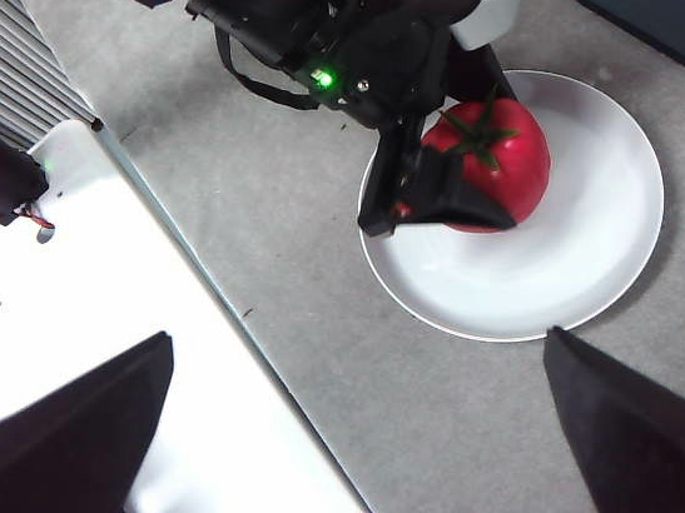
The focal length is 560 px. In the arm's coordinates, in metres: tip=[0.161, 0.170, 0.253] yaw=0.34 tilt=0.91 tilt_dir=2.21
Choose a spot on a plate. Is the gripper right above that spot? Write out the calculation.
Plate: at (556, 269)
Where the gripper would land: (505, 449)
Offset right in the picture ≈ 0.043 m
Offset up in the picture ≈ 0.099 m
Picture right, in the arm's axes = (cos(yaw), sin(yaw)) = (cos(0.34), sin(0.34)) = (0.943, 0.333)
Picture up, in the arm's axes = (-sin(yaw), cos(yaw)) = (-0.333, 0.943)
Move = offset right * picture right + offset up * picture up = 0.043 * (0.943, 0.333) + 0.099 * (-0.333, 0.943) = (0.008, 0.108) m
Goal = tip + move = (0.161, 0.170) + (0.008, 0.108) = (0.169, 0.278) m
Distance to move = sqrt(0.008^2 + 0.108^2) = 0.108 m
Lined up (within 0.02 m)? 0.108 >= 0.02, so no
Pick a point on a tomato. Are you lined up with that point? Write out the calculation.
Tomato: at (497, 137)
Where the gripper would land: (505, 449)
Offset right in the picture ≈ 0.025 m
Offset up in the picture ≈ 0.145 m
Picture right, in the arm's axes = (cos(yaw), sin(yaw)) = (cos(0.34), sin(0.34)) = (0.943, 0.333)
Picture up, in the arm's axes = (-sin(yaw), cos(yaw)) = (-0.333, 0.943)
Move = offset right * picture right + offset up * picture up = 0.025 * (0.943, 0.333) + 0.145 * (-0.333, 0.943) = (-0.025, 0.145) m
Goal = tip + move = (0.161, 0.170) + (-0.025, 0.145) = (0.136, 0.315) m
Distance to move = sqrt((-0.025)^2 + 0.145^2) = 0.147 m
Lined up (within 0.02 m)? 0.147 >= 0.02, so no
